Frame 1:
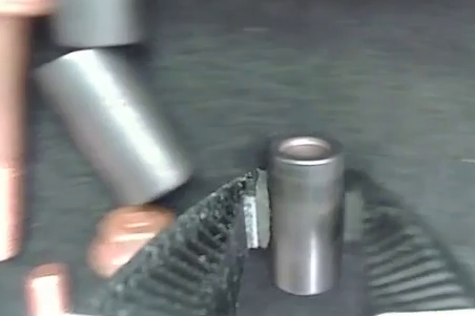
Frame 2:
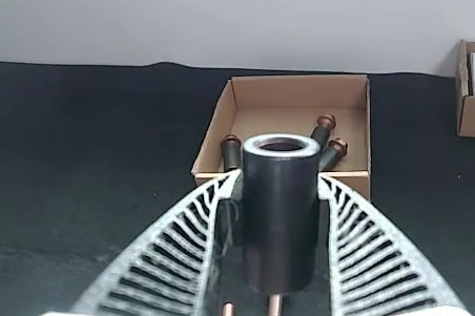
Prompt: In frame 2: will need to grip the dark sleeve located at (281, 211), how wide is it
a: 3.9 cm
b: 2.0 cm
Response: b

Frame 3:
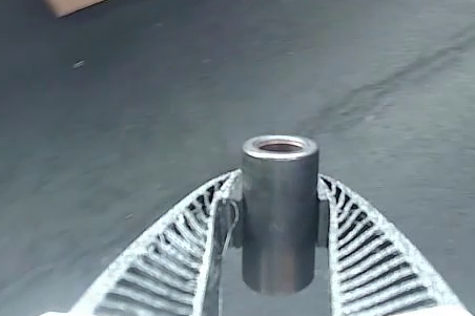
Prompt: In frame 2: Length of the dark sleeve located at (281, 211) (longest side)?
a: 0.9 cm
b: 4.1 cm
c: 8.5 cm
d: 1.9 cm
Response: b

